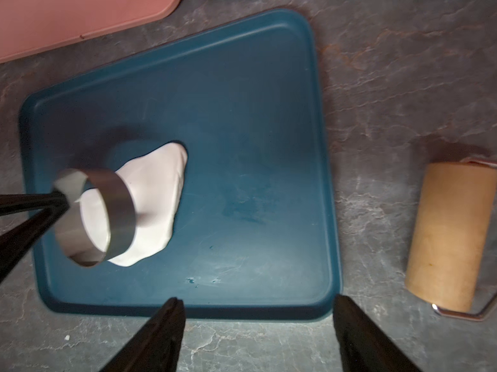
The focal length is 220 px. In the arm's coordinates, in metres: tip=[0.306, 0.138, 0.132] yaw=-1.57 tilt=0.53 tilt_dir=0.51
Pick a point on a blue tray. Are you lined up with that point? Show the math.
Blue tray: pixel (252, 133)
Going straight down, the gripper lands at: (289, 243)
Error right in the image ~ -0.038 m
Error up in the image ~ 0.100 m
Image right, in the arm's axes = (cos(yaw), sin(yaw)) = (cos(-1.57), sin(-1.57)) = (0.001, -1.000)
Image up, in the arm's axes = (-sin(yaw), cos(yaw)) = (1.000, 0.001)
Move = error right * image right + error up * image up = -0.038 * (0.001, -1.000) + 0.100 * (1.000, 0.001) = (0.100, 0.038) m
Target = tip + move = (0.306, 0.138) + (0.100, 0.038) = (0.406, 0.176) m
Distance to move = sqrt(0.100**2 + 0.038**2) = 0.107 m
Lined up (within 0.02 m)? 0.107 >= 0.02, so no
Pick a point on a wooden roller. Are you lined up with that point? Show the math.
Wooden roller: pixel (450, 232)
Going straight down, the gripper lands at: (289, 243)
Error right in the image ~ 0.113 m
Error up in the image ~ 0.023 m
Image right, in the arm's axes = (cos(yaw), sin(yaw)) = (cos(-1.57), sin(-1.57)) = (0.001, -1.000)
Image up, in the arm's axes = (-sin(yaw), cos(yaw)) = (1.000, 0.001)
Move = error right * image right + error up * image up = 0.113 * (0.001, -1.000) + 0.023 * (1.000, 0.001) = (0.023, -0.113) m
Target = tip + move = (0.306, 0.138) + (0.023, -0.113) = (0.329, 0.025) m
Distance to move = sqrt(0.023**2 + (-0.113)**2) = 0.115 m
Lined up (within 0.02 m)? 0.115 >= 0.02, so no
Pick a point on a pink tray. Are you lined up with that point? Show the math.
Pink tray: pixel (52, 23)
Going straight down, the gripper lands at: (289, 243)
Error right in the image ~ -0.308 m
Error up in the image ~ 0.245 m
Image right, in the arm's axes = (cos(yaw), sin(yaw)) = (cos(-1.57), sin(-1.57)) = (0.001, -1.000)
Image up, in the arm's axes = (-sin(yaw), cos(yaw)) = (1.000, 0.001)
Move = error right * image right + error up * image up = -0.308 * (0.001, -1.000) + 0.245 * (1.000, 0.001) = (0.245, 0.308) m
Target = tip + move = (0.306, 0.138) + (0.245, 0.308) = (0.551, 0.446) m
Distance to move = sqrt(0.245**2 + 0.308**2) = 0.394 m
Lined up (within 0.02 m)? 0.394 >= 0.02, so no
